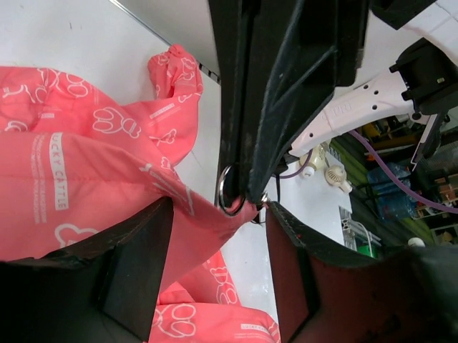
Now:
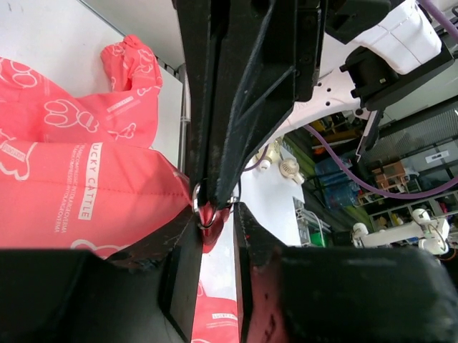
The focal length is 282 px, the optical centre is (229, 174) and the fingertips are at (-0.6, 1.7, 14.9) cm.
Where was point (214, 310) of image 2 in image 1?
[243, 320]
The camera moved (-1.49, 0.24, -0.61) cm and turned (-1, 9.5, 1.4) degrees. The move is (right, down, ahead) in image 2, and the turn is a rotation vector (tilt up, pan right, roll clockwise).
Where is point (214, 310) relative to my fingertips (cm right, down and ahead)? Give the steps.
Same point in image 1: (243, 320)
Lens distortion: small
Corrected for the turn = (243, 320) rotated by (1, -9.5, -1.4) degrees = (200, 315)
Parallax in x = 200 - 214 = -14 px
Pixels from centre = 200 - 229 = -29 px
Depth = (focal length * move right - pixels from centre * move ahead) / parallax = (282 * (-1.49) - (-29) * (-0.61)) / (-14) = (-420.18 - 17.69) / (-14) = -437.87 / (-14) = 31.3 cm
Right of the camera: about -1.7 cm
Down from the camera: about 15.3 cm
Offset = (right, down, depth) - fingertips = (-1.7, 15.3, 31.3) - (-0.6, 1.7, 14.9) = (-1.1, 13.6, 16.4) cm
Between the fingers? no
